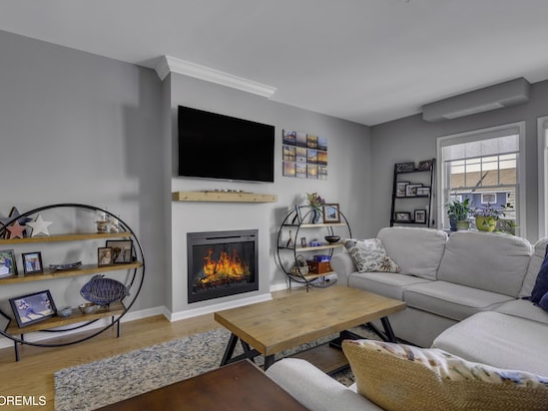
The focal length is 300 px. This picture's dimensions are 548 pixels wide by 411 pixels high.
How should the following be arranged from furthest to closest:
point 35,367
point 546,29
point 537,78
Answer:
point 537,78 > point 546,29 > point 35,367

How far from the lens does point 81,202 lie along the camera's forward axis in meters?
2.75

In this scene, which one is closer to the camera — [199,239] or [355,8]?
[355,8]

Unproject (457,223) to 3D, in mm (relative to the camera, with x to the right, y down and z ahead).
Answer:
(2405, 246, 3975)

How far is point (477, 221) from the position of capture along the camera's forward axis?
11.2ft

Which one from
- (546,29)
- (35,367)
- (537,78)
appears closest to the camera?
(35,367)

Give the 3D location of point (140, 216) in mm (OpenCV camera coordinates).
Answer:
(-1387, 121, 3065)

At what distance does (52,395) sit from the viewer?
180 centimetres

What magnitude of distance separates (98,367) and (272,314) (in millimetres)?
1313

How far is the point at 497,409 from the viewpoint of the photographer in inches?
25.4

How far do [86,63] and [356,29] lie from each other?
97.7 inches

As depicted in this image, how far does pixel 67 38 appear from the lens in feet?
8.43

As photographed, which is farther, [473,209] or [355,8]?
[473,209]

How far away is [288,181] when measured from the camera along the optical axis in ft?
14.0

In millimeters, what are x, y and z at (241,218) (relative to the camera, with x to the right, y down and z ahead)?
(-392, 162, 3526)

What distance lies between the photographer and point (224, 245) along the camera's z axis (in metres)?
3.42

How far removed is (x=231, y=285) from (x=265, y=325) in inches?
69.4

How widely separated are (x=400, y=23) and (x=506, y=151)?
2529mm

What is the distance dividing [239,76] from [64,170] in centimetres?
200

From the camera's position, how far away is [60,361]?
2.19 m

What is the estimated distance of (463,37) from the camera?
263cm

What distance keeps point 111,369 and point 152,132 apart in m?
2.23

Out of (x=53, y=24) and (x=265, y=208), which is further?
(x=265, y=208)
